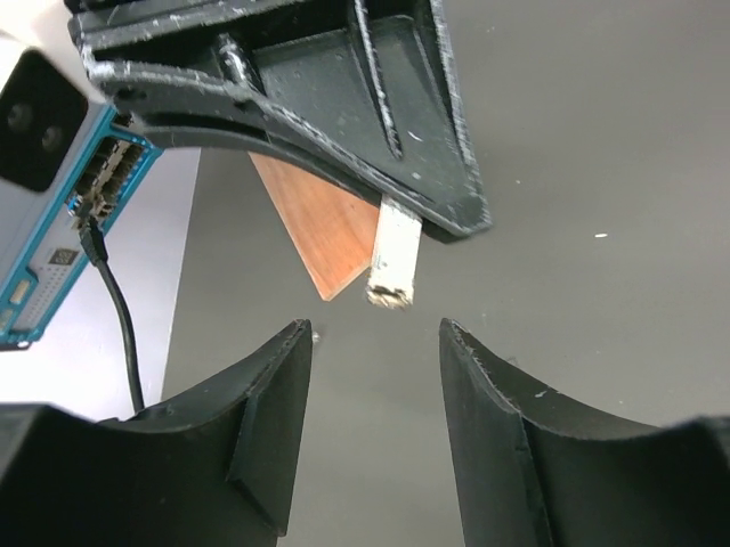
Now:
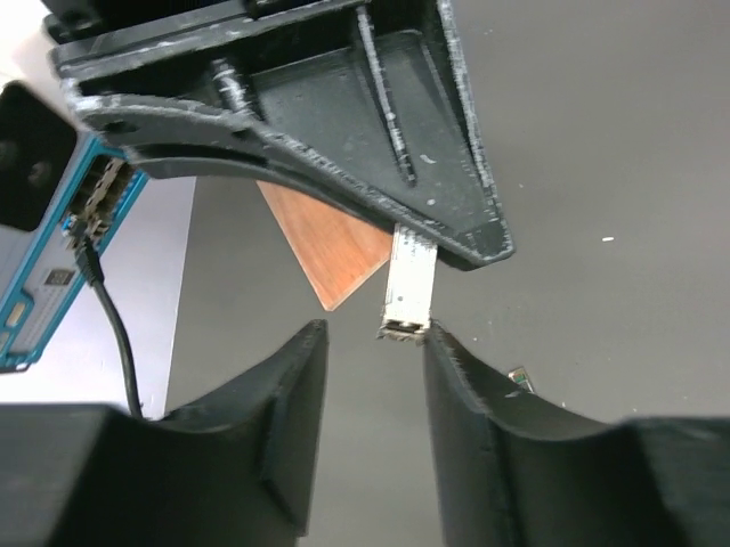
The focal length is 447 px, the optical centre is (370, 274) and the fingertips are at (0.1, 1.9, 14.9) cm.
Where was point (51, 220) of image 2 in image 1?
[58, 200]
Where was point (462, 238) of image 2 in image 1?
[443, 210]
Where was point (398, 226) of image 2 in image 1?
[385, 197]
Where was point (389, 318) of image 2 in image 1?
[375, 283]
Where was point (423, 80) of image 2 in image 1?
[413, 62]
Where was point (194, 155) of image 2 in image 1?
[198, 125]
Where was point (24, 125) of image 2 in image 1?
[39, 91]
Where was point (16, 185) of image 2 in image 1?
[29, 146]
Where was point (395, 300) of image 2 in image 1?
[381, 266]
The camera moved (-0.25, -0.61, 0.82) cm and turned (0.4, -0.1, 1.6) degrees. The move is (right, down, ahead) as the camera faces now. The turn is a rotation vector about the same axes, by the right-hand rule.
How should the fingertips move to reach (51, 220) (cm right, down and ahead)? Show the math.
In image 1: (58, 200)
Lens distortion: small
Corrected for the turn = (58, 200) rotated by (-0.4, 0.1, -1.6) degrees = (58, 212)
Shift in y = 212 - 220 = -8 px, too small to triangulate
Estimated depth ≈ 26.3 cm
Right of the camera ≈ -19.0 cm
Down from the camera ≈ -3.2 cm
From the fingertips = (right, down, depth) - fingertips = (-19.0, -3.2, 26.3) - (0.1, 1.9, 14.9) = (-19.1, -5.1, 11.4) cm
If I closed now, would that point be between the fingertips? no
